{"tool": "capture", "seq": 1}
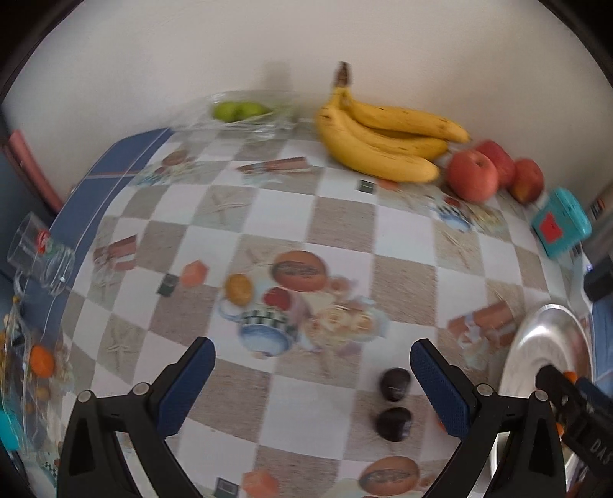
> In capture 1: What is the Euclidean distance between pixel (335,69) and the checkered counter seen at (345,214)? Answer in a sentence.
A string stretched from pixel (335,69) to the checkered counter seen at (345,214) would measure 253 millimeters.
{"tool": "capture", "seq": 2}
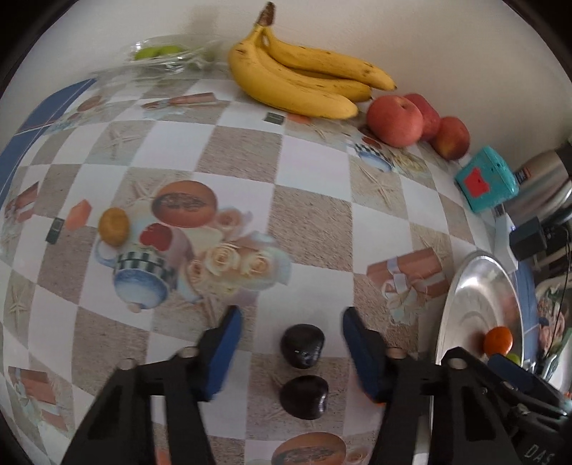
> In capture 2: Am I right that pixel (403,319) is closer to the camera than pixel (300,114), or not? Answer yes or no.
Yes.
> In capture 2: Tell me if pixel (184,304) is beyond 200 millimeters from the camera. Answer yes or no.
No.
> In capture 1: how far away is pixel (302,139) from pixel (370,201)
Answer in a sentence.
Measured point to point, pixel (370,201) and pixel (302,139) are 160 millimeters apart.
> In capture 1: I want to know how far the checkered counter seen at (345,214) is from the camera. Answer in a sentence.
The distance from the camera to the checkered counter seen at (345,214) is 242 millimeters.
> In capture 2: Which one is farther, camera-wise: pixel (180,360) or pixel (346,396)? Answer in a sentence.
Of pixel (180,360) and pixel (346,396), the one with the larger depth is pixel (346,396).
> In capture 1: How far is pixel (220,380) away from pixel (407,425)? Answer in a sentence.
The straight-line distance between pixel (220,380) and pixel (407,425) is 151 millimeters.
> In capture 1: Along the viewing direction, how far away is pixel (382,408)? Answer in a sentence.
Pixel (382,408) sits 158 millimeters from the camera.
